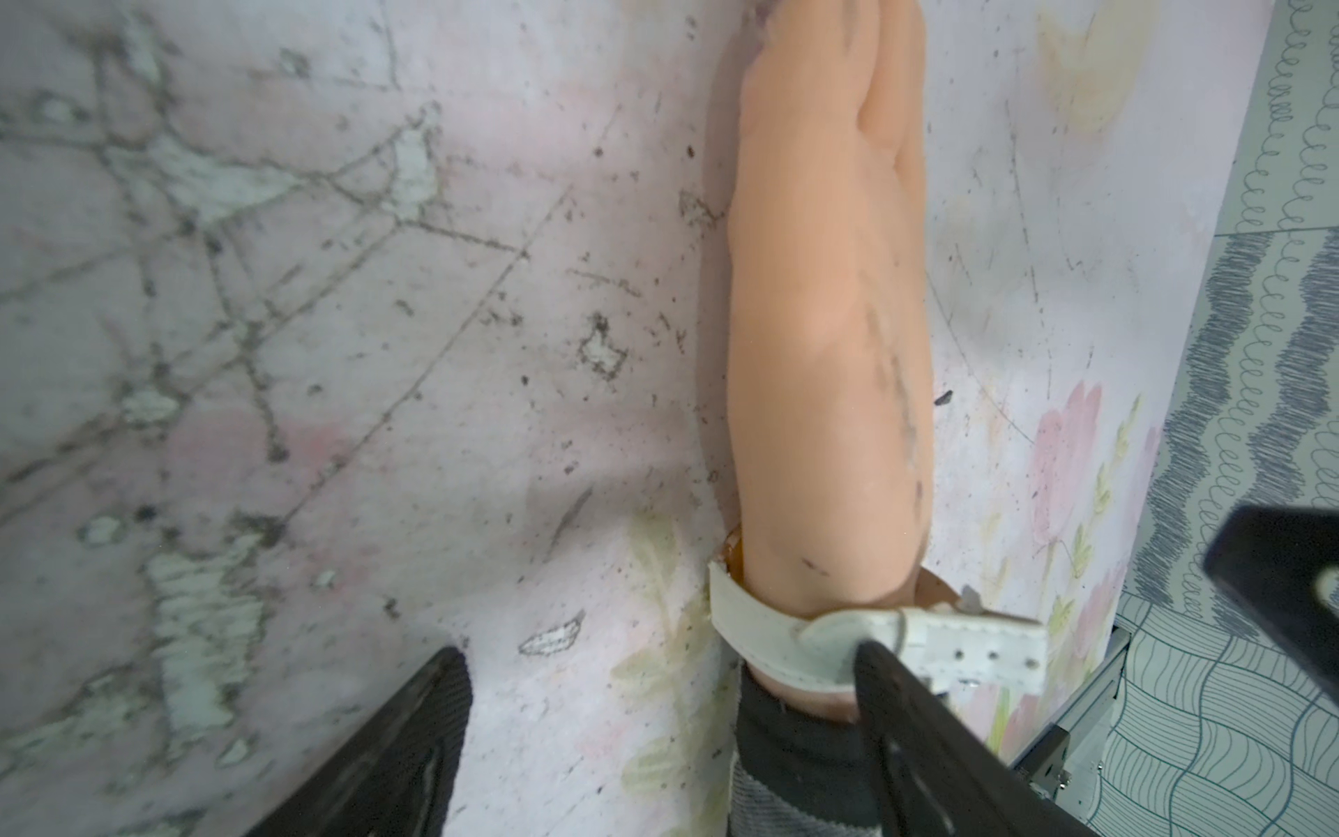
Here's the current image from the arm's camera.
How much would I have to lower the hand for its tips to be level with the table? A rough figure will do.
I'd estimate 1 inch.
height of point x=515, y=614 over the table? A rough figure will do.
Its height is 0 inches.
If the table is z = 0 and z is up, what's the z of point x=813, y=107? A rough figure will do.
Its height is 1 inch.
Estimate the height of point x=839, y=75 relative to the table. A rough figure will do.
Its height is 1 inch.
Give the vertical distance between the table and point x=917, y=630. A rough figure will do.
Its height is 2 inches.
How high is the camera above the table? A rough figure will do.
It's 4 inches up.
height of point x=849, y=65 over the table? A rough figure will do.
It's 1 inch up.
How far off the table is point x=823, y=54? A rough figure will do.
Its height is 1 inch.
